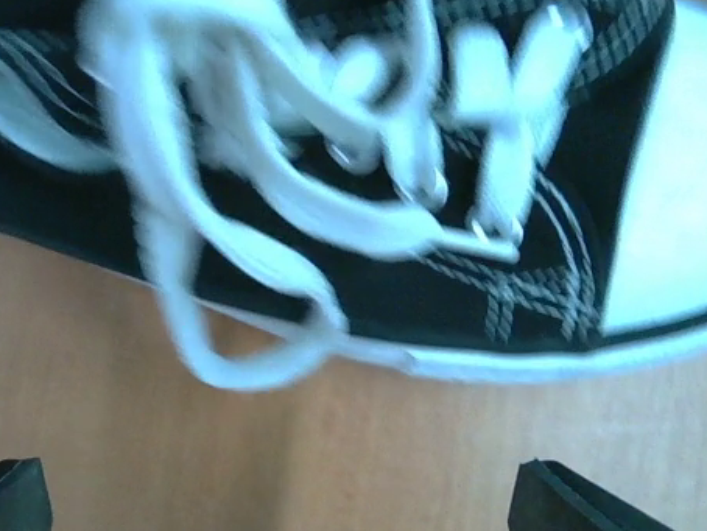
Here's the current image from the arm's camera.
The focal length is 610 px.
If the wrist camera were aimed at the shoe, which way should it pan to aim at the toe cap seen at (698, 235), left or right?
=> right
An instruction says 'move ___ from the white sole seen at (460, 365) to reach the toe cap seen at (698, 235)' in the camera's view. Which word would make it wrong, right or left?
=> left
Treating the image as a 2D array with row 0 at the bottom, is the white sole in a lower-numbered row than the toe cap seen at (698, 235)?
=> yes
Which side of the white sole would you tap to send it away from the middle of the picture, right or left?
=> left
